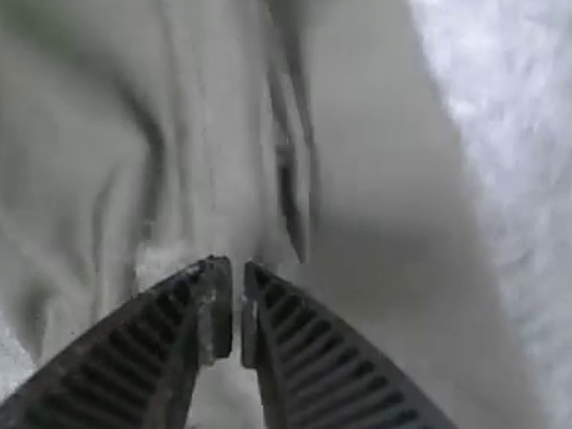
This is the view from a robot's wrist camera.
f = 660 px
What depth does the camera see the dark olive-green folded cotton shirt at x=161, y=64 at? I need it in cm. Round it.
About 15 cm.
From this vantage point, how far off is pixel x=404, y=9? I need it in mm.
About 154 mm.
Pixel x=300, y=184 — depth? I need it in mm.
About 161 mm.
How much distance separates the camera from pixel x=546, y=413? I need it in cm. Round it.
About 20 cm.
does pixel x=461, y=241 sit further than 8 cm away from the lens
Yes.
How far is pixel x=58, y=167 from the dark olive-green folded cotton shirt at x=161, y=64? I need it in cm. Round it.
About 3 cm.
